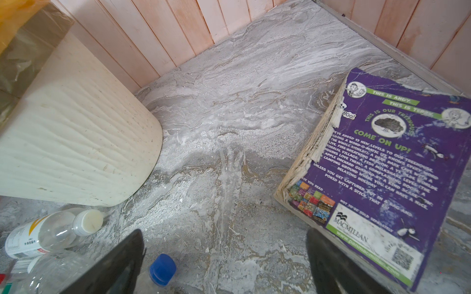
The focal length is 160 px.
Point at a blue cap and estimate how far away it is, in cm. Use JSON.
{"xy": [162, 268], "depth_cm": 20.6}
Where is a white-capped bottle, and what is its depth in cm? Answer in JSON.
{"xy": [56, 232], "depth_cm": 29.0}
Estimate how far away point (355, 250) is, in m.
0.152
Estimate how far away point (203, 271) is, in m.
0.217
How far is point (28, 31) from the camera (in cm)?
16.6
